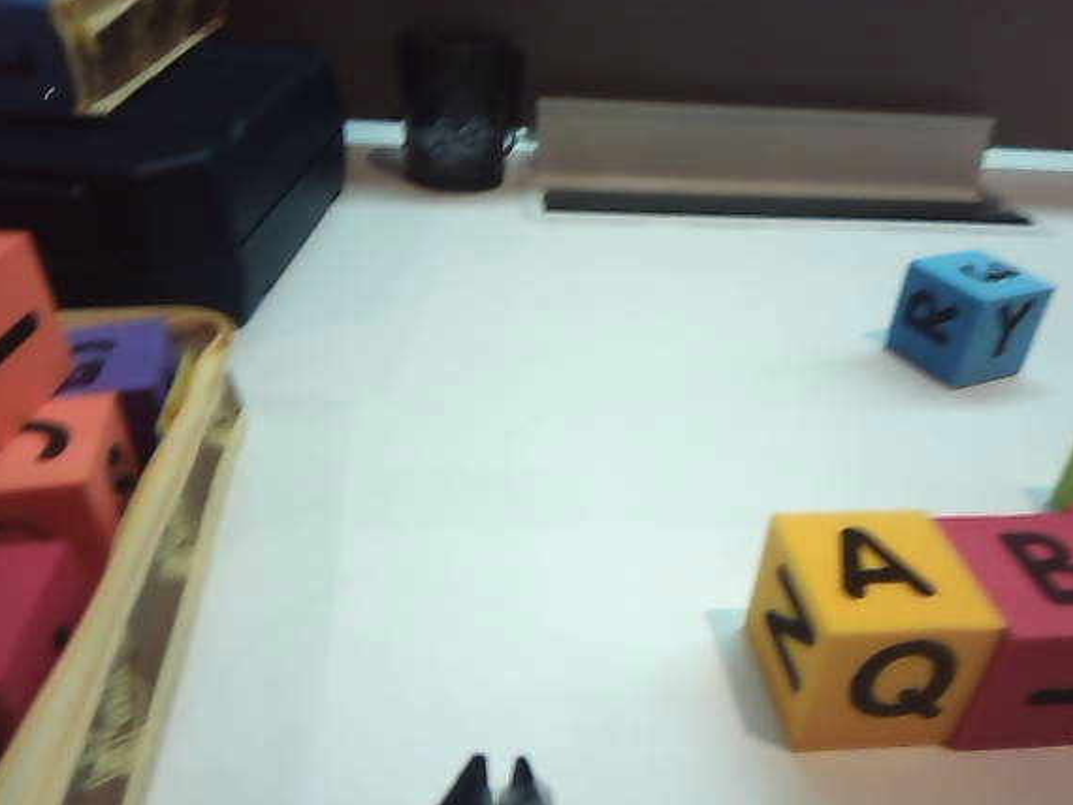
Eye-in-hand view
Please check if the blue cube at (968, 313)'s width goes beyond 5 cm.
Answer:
Yes.
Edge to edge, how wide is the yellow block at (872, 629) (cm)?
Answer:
Something like 7.7 cm.
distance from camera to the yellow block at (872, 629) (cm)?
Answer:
Close to 22.6 cm.
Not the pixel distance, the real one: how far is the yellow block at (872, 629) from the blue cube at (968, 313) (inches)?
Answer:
Somewhere around 9.8 in.
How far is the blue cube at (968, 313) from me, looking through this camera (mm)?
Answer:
The depth is 417 mm.
